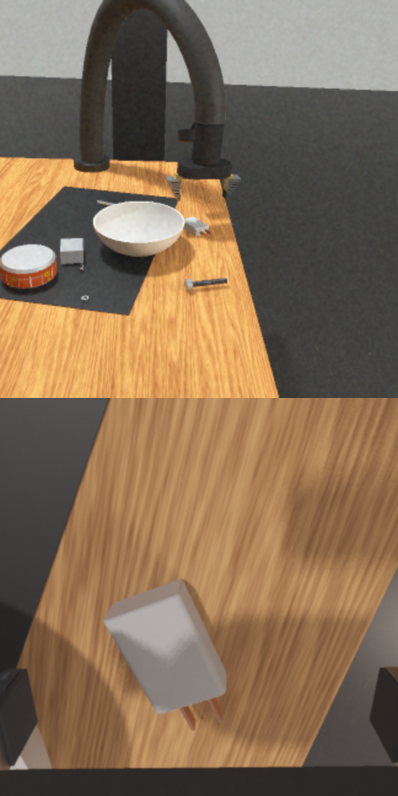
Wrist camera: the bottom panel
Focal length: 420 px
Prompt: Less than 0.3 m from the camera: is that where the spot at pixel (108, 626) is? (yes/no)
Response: yes

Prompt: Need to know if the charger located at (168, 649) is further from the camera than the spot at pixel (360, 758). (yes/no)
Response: no

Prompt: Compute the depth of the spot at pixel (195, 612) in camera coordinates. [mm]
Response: 162 mm

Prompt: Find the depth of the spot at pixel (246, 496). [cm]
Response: 14.8 cm

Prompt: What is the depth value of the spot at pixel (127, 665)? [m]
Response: 0.182 m

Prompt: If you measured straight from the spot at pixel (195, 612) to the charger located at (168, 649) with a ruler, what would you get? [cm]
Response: 1.8 cm

